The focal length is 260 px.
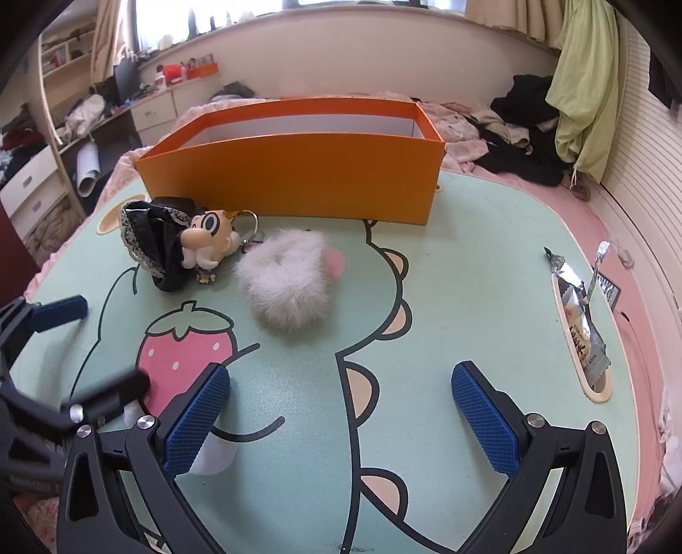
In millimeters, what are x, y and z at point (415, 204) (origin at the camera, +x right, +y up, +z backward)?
(53, 59, -172)

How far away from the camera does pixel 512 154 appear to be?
0.705 meters

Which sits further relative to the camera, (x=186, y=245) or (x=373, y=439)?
(x=186, y=245)

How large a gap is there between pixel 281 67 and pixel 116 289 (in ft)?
4.797

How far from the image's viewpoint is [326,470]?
0.089 metres

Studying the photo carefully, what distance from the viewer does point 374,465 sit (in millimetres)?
89

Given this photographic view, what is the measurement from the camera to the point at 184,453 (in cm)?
6.1

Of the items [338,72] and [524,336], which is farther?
[338,72]

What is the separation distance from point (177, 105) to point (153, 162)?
1304 mm

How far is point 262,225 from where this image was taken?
188mm

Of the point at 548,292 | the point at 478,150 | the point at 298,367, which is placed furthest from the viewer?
the point at 478,150

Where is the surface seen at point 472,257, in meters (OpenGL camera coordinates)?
(0.092, 0.023, -0.164)

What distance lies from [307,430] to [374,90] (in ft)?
4.690

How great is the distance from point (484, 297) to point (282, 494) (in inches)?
5.86

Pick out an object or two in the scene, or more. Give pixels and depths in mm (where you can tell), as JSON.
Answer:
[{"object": "white fluffy ball", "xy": [290, 286], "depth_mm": 114}, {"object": "green cartoon desk", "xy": [469, 264], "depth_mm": 159}, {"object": "small doll keychain", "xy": [209, 245], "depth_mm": 138}, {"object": "orange box", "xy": [298, 175], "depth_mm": 163}, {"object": "black lace-trimmed pouch", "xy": [160, 241]}]

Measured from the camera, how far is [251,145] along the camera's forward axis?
0.144 m

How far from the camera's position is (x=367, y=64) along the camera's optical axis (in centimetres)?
93.3

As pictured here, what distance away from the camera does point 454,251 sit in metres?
0.167
